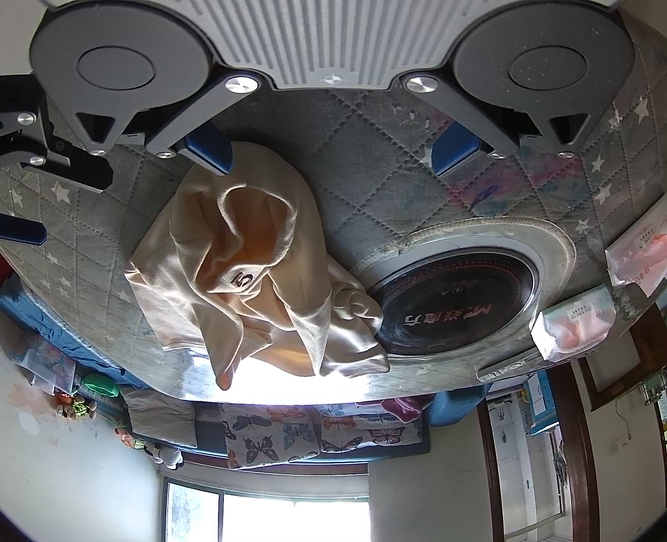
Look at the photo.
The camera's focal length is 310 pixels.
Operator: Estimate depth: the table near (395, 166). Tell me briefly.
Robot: Approximately 0.203 m.
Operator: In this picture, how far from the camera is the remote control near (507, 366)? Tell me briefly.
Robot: 0.475 m.
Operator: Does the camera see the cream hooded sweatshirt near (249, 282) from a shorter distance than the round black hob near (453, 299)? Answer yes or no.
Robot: Yes
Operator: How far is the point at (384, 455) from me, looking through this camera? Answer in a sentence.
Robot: That's 1.592 m.
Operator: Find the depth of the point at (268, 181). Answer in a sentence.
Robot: Its depth is about 0.176 m.
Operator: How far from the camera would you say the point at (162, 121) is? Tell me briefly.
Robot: About 0.076 m from the camera.
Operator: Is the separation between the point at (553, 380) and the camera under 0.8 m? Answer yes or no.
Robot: No
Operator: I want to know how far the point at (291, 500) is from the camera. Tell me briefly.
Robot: Roughly 2.048 m.
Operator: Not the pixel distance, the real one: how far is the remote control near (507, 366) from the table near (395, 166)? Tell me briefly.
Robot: Roughly 0.478 m.
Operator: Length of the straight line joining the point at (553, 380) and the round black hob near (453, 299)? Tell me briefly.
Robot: Approximately 2.514 m.
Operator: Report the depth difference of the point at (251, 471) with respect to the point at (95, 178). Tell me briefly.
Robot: Around 1.901 m, I think.
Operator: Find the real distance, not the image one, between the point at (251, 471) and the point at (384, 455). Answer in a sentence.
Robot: I get 1.219 m.
